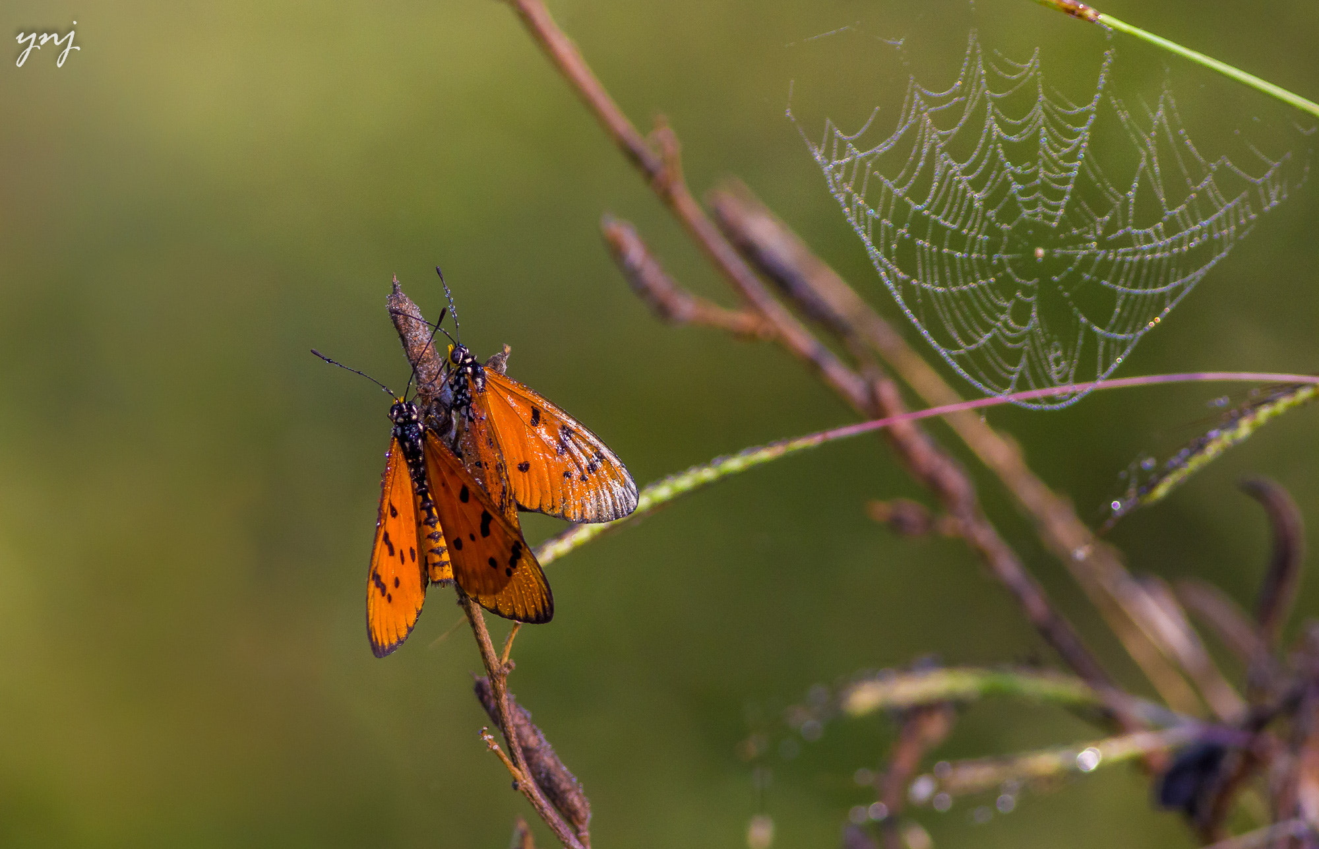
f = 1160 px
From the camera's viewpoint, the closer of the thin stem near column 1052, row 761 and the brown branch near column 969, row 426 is the thin stem.
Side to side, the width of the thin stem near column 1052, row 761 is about 3 millimeters.
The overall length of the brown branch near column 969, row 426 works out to 118 millimeters.
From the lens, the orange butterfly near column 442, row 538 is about 140 millimeters away.
